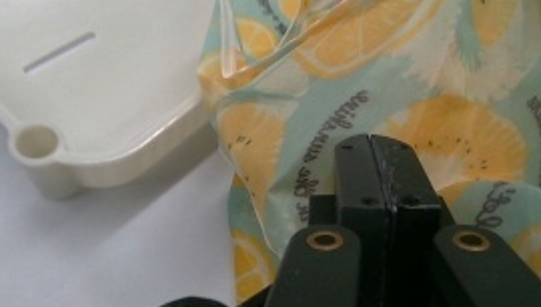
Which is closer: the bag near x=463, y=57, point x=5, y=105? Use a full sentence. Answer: Between the bag near x=463, y=57 and point x=5, y=105, the one more in the foreground is the bag near x=463, y=57.
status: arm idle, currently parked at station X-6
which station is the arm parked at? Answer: the arm is parked at station X-6.
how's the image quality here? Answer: a bit soft and grainy
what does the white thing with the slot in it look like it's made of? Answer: hard plastic
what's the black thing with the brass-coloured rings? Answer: the gripper
